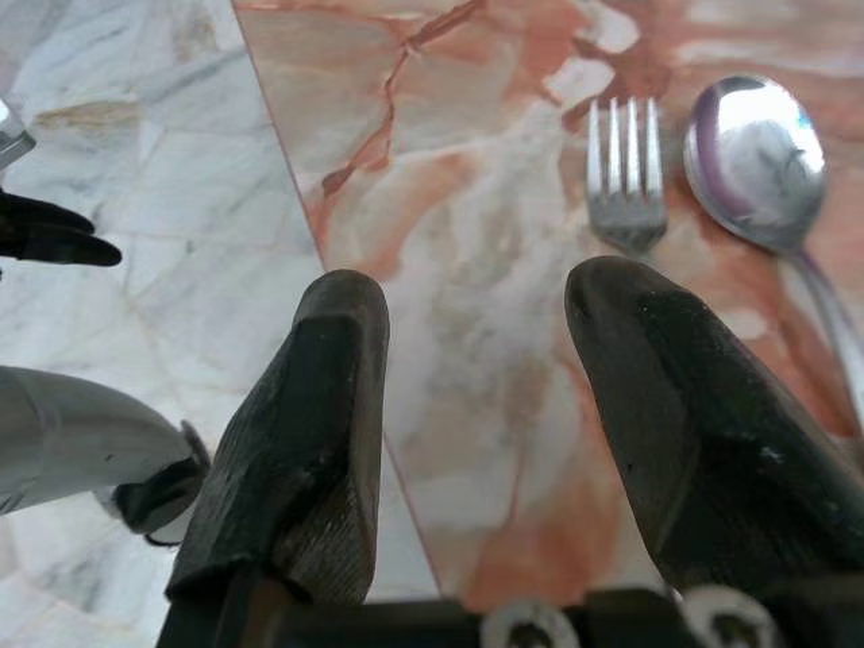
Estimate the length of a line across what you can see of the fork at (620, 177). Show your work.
Real size ~ 2.4 cm
Opposite edges: (587, 181), (662, 173)
Size in pixels = sqrt((662 - 587)**2 + (181 - 173)**2) = 75 px
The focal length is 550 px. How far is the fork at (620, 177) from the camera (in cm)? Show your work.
Depth = focal length * real size / size in pixels = 550 * 2.4 / 75 = 17.6 cm
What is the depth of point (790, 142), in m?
0.17
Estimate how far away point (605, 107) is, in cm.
20.7
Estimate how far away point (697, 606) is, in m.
0.06
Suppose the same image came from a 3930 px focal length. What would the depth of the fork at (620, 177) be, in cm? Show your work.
Depth = focal length * real size / size in pixels = 3930 * 2.4 / 75 = 125.8 cm
